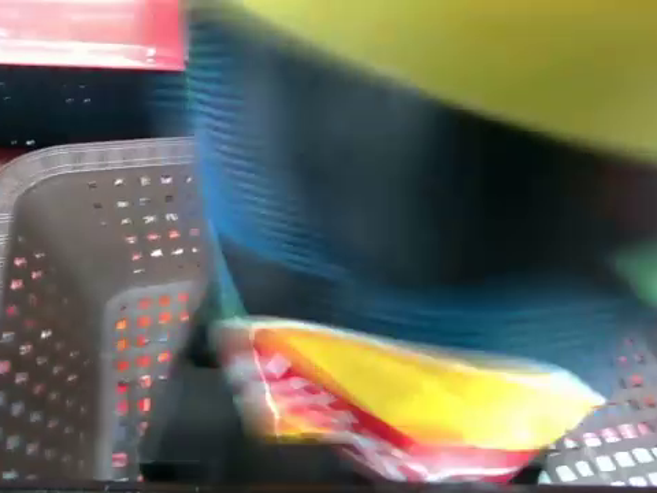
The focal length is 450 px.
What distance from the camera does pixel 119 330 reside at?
0.234m

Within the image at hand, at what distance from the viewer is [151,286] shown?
0.821 ft

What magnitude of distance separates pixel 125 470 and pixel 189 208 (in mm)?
132

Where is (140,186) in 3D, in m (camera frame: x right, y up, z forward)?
(-0.093, 0.029, 0.213)

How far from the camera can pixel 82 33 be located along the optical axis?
0.636 feet

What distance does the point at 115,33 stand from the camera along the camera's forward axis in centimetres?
19.7

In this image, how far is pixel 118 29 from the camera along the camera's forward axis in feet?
0.642

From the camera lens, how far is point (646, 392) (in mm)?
277

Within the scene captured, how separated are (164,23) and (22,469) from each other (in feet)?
0.626

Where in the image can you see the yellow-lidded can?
[424,206]

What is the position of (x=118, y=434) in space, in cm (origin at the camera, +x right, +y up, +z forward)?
(-10.1, -9.1, 20.7)

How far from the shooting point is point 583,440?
0.261 meters

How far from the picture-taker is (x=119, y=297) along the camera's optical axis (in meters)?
0.242
